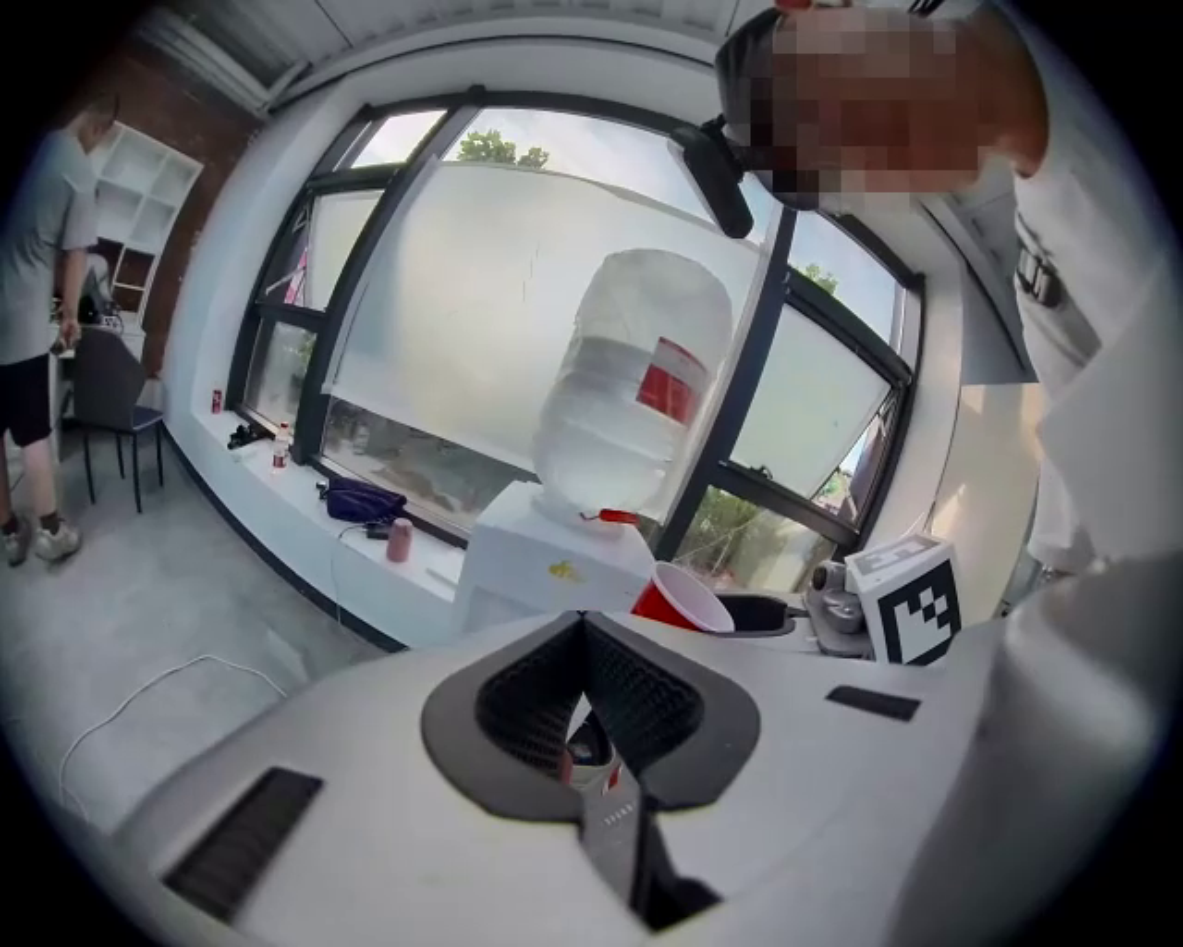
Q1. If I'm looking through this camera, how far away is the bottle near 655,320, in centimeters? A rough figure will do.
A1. ~36 cm

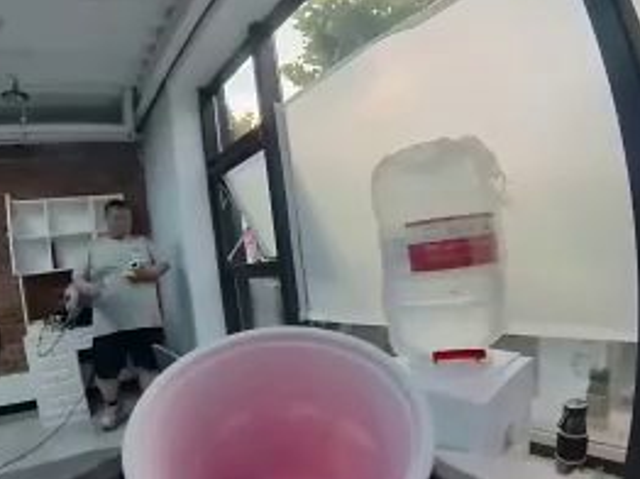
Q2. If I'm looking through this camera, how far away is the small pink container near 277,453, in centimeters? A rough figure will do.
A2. ~12 cm

